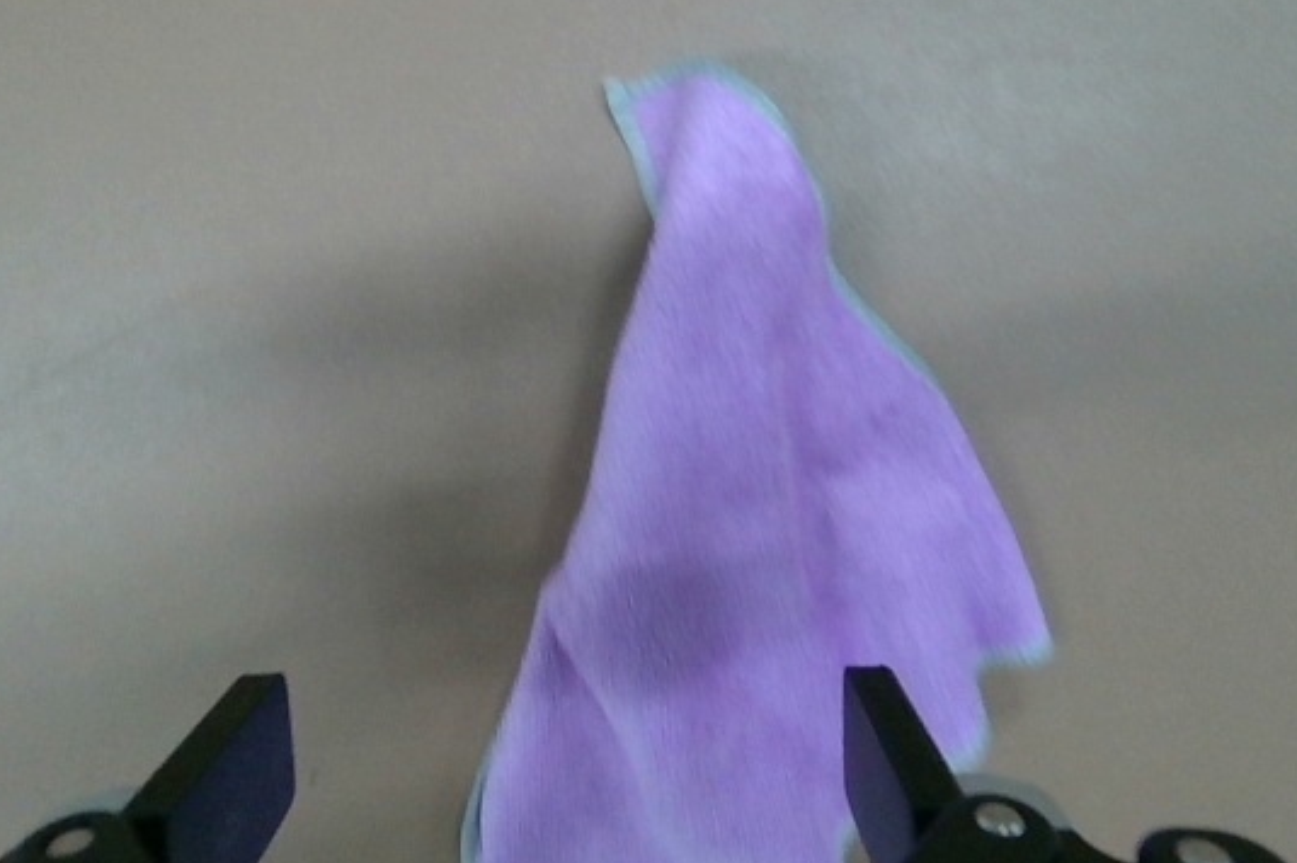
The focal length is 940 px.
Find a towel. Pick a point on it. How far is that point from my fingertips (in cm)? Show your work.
Where the fingertips would meet: pixel (572, 682), depth ≈ 16.4 cm
Towel: pixel (791, 519), depth ≈ 26.0 cm
Ahead = object depth − fingertip depth = 26.0 − 16.4 = 9.6 cm
Right of the fingertips ≈ 5.4 cm
Down from the fingertips ≈ -1.0 cm
Straight-line distance = √(ahead² + right² + down²) = √(9.6² + 5.4² + (-1.0)²) = 11.1 cm
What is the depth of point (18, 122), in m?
0.278
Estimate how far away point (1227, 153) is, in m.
0.252
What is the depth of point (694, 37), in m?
0.260
